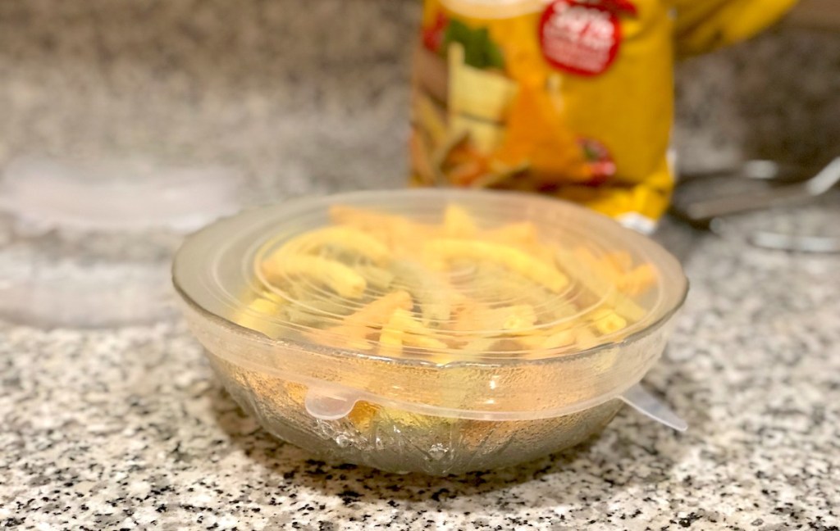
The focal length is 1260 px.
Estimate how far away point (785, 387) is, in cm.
66.6
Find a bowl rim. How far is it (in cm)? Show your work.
Pixel: (414, 360)
Opposite edges: (175, 284), (683, 301)
Span in pixels = sqrt((683 - 175)^2 + (301 - 284)^2) = 508 px
Real span ≈ 21.0 cm
Distance from the camera = focal length * real span / span in pixels = 1260 * 21.0 / 508 = 52.1 cm
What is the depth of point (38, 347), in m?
0.675
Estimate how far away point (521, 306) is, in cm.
56.6
